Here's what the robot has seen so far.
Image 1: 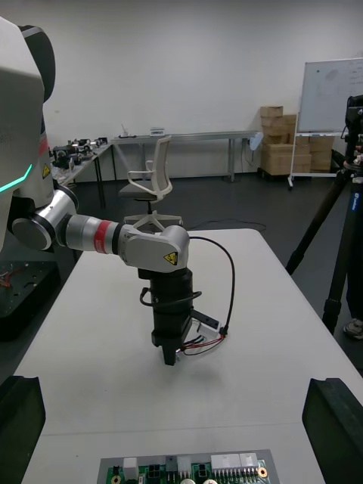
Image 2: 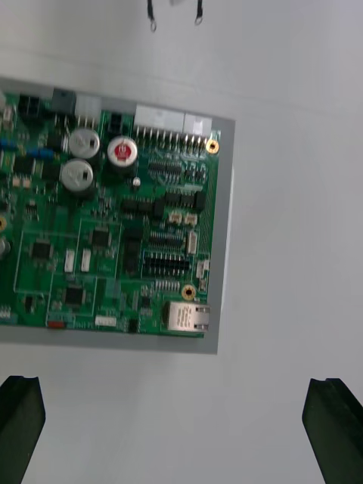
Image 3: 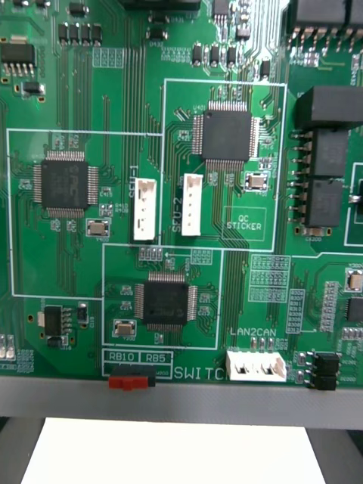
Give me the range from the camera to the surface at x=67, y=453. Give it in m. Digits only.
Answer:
0.22
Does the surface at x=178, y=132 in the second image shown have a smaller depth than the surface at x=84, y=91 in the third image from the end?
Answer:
Yes.
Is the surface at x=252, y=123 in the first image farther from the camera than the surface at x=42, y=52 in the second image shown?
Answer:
Yes.
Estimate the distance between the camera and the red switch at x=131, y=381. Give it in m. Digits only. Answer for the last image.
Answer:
0.06
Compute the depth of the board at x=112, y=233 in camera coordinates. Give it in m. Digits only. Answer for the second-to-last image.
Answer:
0.19
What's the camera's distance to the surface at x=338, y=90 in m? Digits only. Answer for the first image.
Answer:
4.19
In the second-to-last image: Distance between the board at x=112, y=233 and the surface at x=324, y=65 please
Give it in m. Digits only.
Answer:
0.41
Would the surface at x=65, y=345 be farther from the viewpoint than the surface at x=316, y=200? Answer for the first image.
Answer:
No.
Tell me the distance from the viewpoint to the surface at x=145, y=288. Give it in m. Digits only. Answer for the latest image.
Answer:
0.07
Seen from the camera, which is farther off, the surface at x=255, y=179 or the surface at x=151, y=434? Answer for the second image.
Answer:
surface at x=255, y=179
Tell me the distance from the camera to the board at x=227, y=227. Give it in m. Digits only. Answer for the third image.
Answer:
0.06
